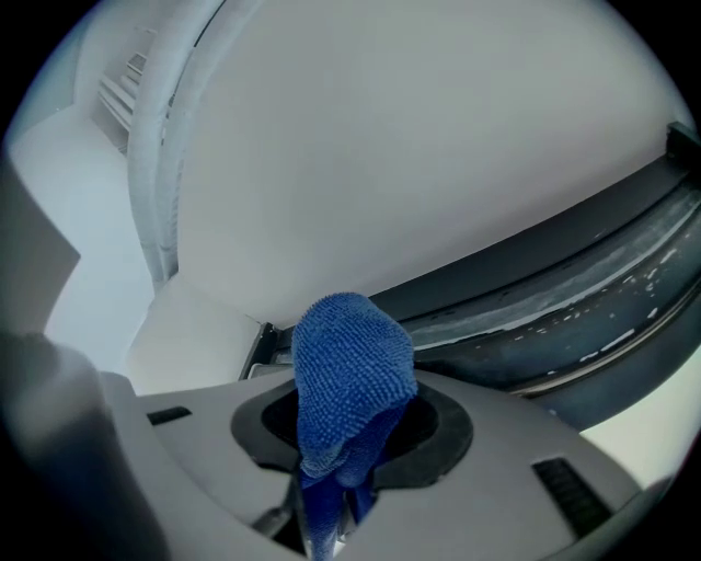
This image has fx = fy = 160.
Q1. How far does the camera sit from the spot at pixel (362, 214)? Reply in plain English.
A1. The depth of the spot at pixel (362, 214) is 14.7 cm.

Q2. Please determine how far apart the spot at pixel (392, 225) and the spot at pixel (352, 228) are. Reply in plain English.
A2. The actual distance between the spot at pixel (392, 225) and the spot at pixel (352, 228) is close to 4.0 cm.

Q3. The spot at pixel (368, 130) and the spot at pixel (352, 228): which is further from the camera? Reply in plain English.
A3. Checking the spot at pixel (368, 130) against the spot at pixel (352, 228), the farther from the camera turns out to be the spot at pixel (352, 228).

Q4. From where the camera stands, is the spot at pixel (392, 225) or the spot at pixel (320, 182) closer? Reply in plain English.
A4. Weighing the spot at pixel (392, 225) against the spot at pixel (320, 182) for camera distance, the nearer is the spot at pixel (320, 182).

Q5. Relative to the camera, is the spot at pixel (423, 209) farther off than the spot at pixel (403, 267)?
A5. no

